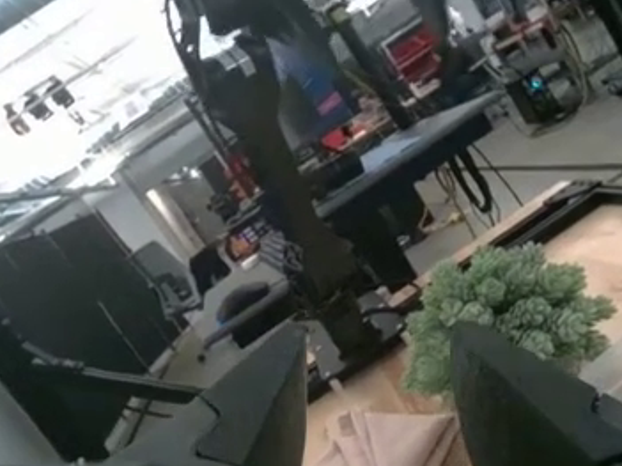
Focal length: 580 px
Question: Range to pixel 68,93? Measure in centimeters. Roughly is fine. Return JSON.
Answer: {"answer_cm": 447}

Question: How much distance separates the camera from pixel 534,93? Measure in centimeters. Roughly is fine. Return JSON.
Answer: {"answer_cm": 494}

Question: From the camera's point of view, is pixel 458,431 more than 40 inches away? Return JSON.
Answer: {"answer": false}

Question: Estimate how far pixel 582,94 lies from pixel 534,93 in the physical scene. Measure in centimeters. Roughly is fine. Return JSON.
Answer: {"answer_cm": 40}

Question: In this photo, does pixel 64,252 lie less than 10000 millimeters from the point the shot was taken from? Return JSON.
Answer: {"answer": true}

